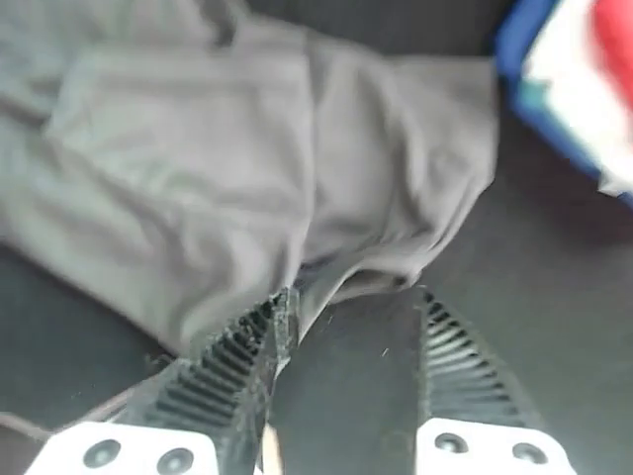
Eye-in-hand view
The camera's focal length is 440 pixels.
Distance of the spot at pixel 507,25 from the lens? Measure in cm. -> 26.2cm.
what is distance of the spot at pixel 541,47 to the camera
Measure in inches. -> 9.4in.
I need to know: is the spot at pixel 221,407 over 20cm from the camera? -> No.
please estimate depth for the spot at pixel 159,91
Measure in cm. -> 22.7cm.
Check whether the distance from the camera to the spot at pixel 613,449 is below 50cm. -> Yes.
